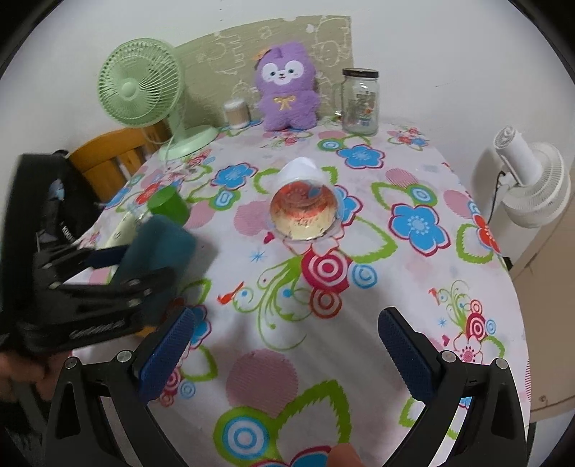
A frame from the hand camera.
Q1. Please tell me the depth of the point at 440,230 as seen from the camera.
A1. 218 mm.

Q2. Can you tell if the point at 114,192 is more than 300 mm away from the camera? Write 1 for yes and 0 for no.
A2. 1

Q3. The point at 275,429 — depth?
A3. 123 mm.

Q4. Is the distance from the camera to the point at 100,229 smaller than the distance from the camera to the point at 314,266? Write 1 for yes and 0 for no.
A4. 0

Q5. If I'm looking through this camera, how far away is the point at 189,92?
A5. 464 mm.

